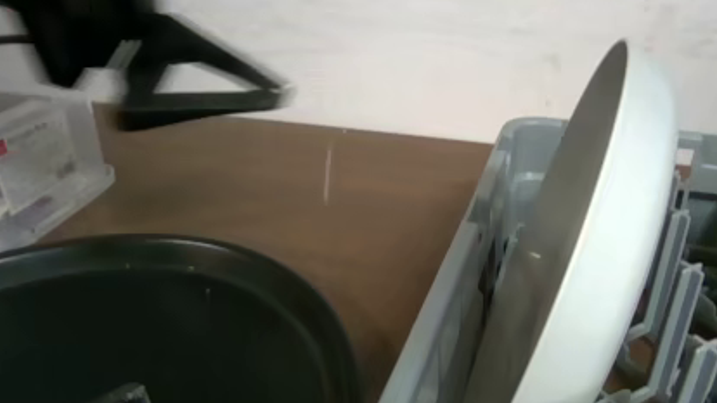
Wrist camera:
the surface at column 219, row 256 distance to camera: 42cm
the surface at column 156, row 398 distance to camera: 33cm
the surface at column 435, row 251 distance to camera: 44cm
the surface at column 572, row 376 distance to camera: 14cm
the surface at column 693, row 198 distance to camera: 38cm
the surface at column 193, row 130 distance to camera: 71cm
